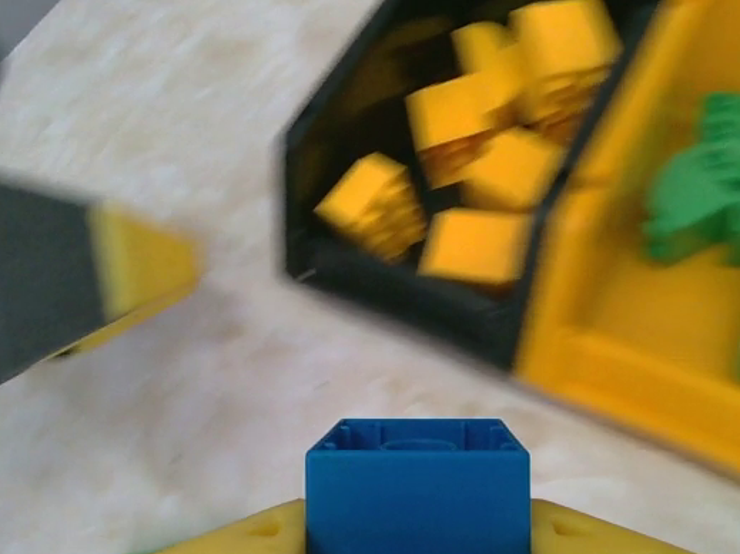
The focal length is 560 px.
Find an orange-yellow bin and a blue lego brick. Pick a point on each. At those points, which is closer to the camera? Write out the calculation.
Orange-yellow bin: pixel (737, 27), depth ≈ 22.6 cm
Blue lego brick: pixel (417, 504), depth ≈ 8.1 cm
Compare the depths: 8.1 < 22.6
Closer: blue lego brick
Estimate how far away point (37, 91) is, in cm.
43.5
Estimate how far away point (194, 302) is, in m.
0.307
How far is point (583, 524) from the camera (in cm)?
8.0
